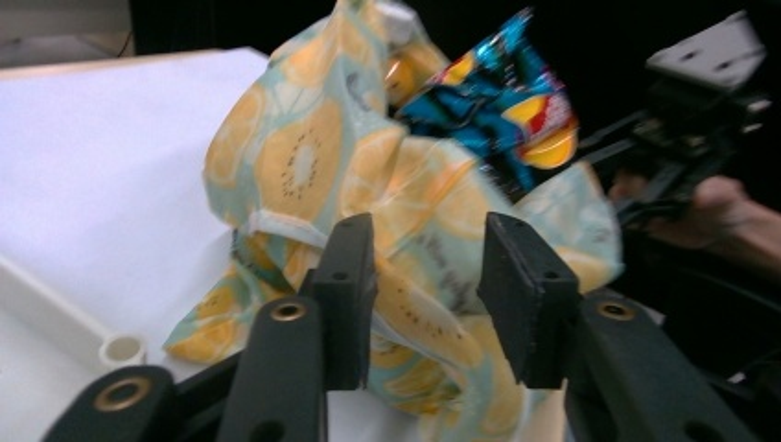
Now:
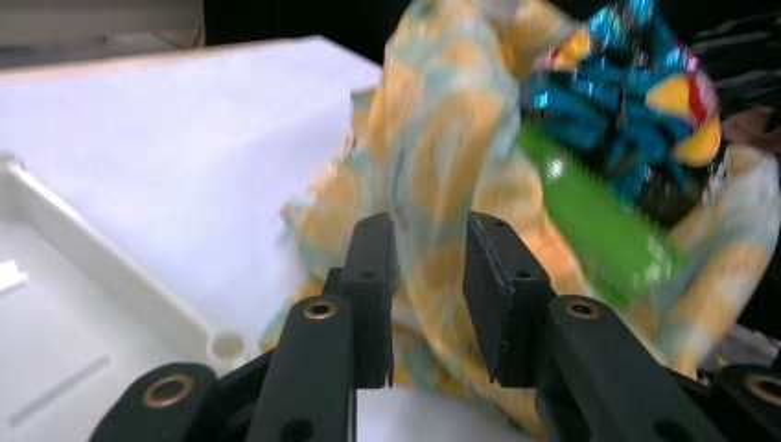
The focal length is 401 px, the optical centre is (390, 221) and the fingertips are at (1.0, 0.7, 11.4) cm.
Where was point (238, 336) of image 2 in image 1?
[136, 339]
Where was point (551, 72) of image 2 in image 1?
[436, 87]
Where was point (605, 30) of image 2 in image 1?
[486, 56]
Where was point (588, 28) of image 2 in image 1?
[475, 54]
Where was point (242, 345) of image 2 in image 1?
[138, 348]
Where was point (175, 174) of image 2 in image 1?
[83, 186]
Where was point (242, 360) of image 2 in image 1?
[136, 362]
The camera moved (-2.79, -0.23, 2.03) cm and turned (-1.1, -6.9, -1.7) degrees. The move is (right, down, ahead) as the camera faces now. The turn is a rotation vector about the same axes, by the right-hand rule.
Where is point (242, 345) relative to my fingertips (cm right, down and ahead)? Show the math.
Match in image 1: (138, 348)
Lens distortion: small
Without the rotation = (138, 348) rotated by (1.1, 6.9, 1.7) degrees = (199, 325)
Shift in x = 199 - 242 = -43 px
Pixels from centre = 199 - 390 = -191 px
Depth = (focal length · move right - pixels from centre · move ahead) / shift = (401 · (-2.79) - (-191) · 2.03) / (-43) = (-1118.79 - (-387.73)) / (-43) = -731.06 / (-43) = 17.0 cm
Right of the camera = (x - centre x) · depth / focal length = (242 - 390) · 17.0 / 401 = -6.3 cm
Down from the camera = (y - centre y) · depth / focal length = (345 - 221) · 17.0 / 401 = 5.3 cm
From the fingertips = (right, down, depth) - fingertips = (-6.3, 5.3, 17.0) - (1.0, 0.7, 11.4) = (-7.3, 4.6, 5.6) cm
Between the fingers? no
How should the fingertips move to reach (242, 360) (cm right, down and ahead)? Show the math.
Match in image 1: (136, 362)
Lens distortion: small
Without the rotation = (136, 362) rotated by (1.1, 6.9, 1.7) degrees = (197, 338)
Shift in x = 197 - 242 = -45 px
Pixels from centre = 197 - 390 = -193 px
Depth = (focal length · move right - pixels from centre · move ahead) / shift = (401 · (-2.79) - (-193) · 2.03) / (-45) = (-1118.79 - (-391.79)) / (-45) = -727 / (-45) = 16.2 cm
Right of the camera = (x - centre x) · depth / focal length = (242 - 390) · 16.2 / 401 = -6.0 cm
Down from the camera = (y - centre y) · depth / focal length = (360 - 221) · 16.2 / 401 = 5.6 cm
From the fingertips = (right, down, depth) - fingertips = (-6.0, 5.6, 16.2) - (1.0, 0.7, 11.4) = (-7.0, 4.9, 4.8) cm
Between the fingers? no
